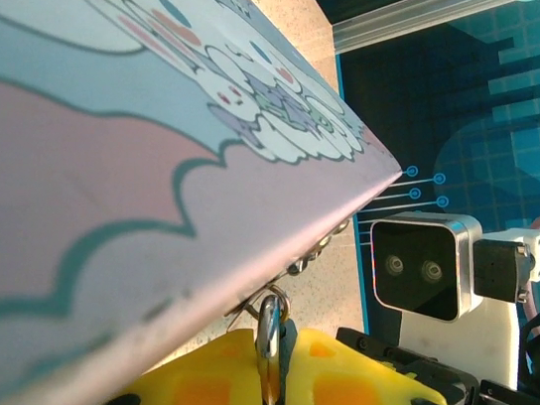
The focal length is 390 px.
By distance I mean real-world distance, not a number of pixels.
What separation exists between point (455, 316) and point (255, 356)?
0.113 m

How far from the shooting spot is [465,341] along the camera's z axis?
0.545 ft

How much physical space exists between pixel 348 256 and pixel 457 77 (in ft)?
1.097

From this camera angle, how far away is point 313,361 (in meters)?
0.074

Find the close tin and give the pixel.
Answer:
(100, 174)

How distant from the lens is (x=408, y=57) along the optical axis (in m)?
0.645

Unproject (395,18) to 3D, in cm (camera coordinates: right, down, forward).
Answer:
(20.5, -30.0, 63.4)

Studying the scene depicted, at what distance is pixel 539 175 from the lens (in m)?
0.550

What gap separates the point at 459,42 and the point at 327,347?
66.7 centimetres

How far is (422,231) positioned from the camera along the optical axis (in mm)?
164

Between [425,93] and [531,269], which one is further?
[425,93]

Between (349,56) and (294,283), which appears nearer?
(294,283)

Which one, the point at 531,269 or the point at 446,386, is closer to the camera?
the point at 446,386

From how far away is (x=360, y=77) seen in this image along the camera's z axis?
0.681 m

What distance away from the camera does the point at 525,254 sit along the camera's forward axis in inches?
5.90

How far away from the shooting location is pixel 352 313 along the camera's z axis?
1.737 ft

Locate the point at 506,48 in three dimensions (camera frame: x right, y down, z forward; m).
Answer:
(0.356, -0.232, 0.582)

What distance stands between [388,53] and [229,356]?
0.682 meters
